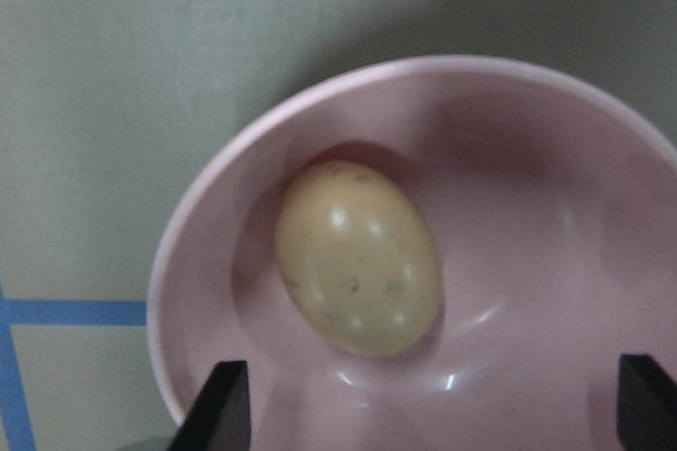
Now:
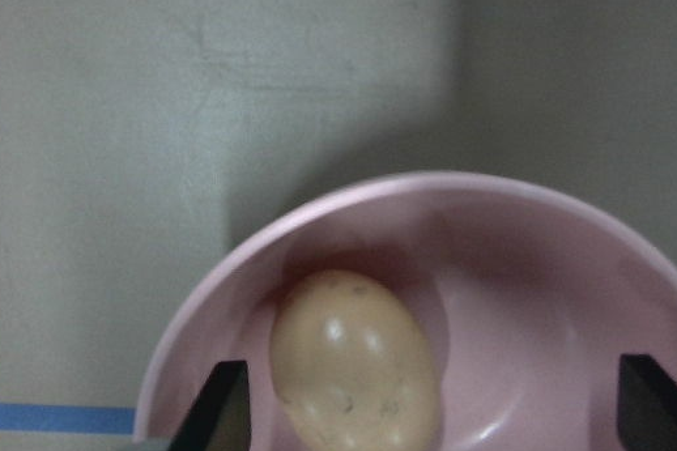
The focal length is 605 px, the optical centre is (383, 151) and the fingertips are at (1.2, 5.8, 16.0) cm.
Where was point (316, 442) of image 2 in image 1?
[324, 322]
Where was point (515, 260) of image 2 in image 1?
[516, 152]
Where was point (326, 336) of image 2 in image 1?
[330, 223]
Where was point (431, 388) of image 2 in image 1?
[432, 271]
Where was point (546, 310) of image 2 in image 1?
[548, 203]
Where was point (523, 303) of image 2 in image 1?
[524, 196]
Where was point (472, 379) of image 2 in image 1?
[472, 267]
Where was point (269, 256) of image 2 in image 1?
[270, 146]
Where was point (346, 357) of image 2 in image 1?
[350, 242]
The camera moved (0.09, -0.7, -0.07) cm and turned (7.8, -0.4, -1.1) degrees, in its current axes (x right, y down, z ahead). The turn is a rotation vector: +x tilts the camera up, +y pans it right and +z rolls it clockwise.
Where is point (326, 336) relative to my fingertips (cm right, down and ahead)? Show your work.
Same point in image 1: (330, 223)
Lens distortion: small
Corrected for the turn = (330, 223) rotated by (-7.8, 0.4, 1.1) degrees = (331, 307)
Parallax in y = 307 - 336 = -29 px
Pixels from centre = 307 - 151 = 156 px
Depth = (focal length · move down - pixels from centre · move ahead) / parallax = (605 · (-0.7) - 156 · (-0.07)) / (-29) = (-423.5 - (-10.92)) / (-29) = -412.58 / (-29) = 14.2 cm
Right of the camera = (x - centre x) · depth / focal length = (326 - 383) · 14.2 / 605 = -1.3 cm
Down from the camera = (y - centre y) · depth / focal length = (336 - 151) · 14.2 / 605 = 4.3 cm
From the fingertips = (right, down, depth) - fingertips = (-1.3, 4.3, 14.2) - (1.2, 5.8, 16.0) = (-2.5, -1.5, -1.8) cm
Between the fingers? maybe
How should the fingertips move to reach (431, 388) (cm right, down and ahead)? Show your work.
Same point in image 1: (432, 271)
Lens distortion: small
Corrected for the turn = (432, 271) rotated by (-7.8, 0.4, 1.1) degrees = (435, 361)
Parallax in y = 361 - 388 = -27 px
Pixels from centre = 361 - 151 = 210 px
Depth = (focal length · move down - pixels from centre · move ahead) / parallax = (605 · (-0.7) - 210 · (-0.07)) / (-27) = (-423.5 - (-14.7)) / (-27) = -408.8 / (-27) = 15.1 cm
Right of the camera = (x - centre x) · depth / focal length = (431 - 383) · 15.1 / 605 = 1.2 cm
Down from the camera = (y - centre y) · depth / focal length = (388 - 151) · 15.1 / 605 = 5.9 cm
From the fingertips = (right, down, depth) - fingertips = (1.2, 5.9, 15.1) - (1.2, 5.8, 16.0) = (0.0, 0.1, -0.9) cm
Between the fingers? yes
